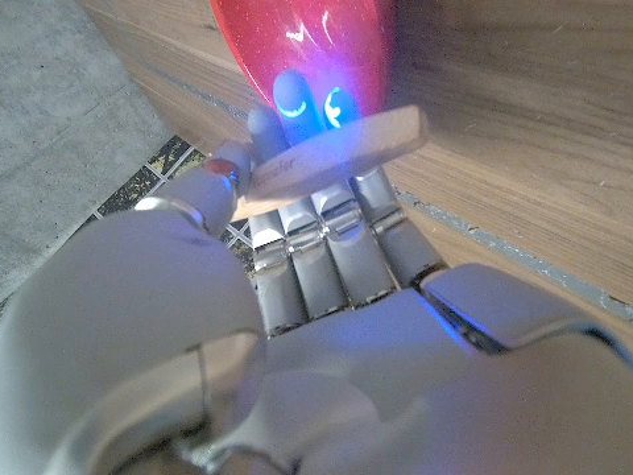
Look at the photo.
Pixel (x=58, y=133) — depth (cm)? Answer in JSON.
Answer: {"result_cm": 78.9}
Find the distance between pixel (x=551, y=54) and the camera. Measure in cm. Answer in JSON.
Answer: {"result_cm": 15.1}
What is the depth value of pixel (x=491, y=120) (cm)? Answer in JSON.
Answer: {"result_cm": 19.6}
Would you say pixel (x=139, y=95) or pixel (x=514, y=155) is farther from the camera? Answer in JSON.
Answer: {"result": "pixel (x=139, y=95)"}
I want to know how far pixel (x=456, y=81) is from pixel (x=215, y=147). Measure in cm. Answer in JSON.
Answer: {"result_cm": 64.0}
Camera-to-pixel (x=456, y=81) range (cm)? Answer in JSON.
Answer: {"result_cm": 19.4}
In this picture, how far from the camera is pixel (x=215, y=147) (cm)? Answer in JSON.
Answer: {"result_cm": 72.8}
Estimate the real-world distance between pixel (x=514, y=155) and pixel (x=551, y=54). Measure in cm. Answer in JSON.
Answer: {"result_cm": 6.2}
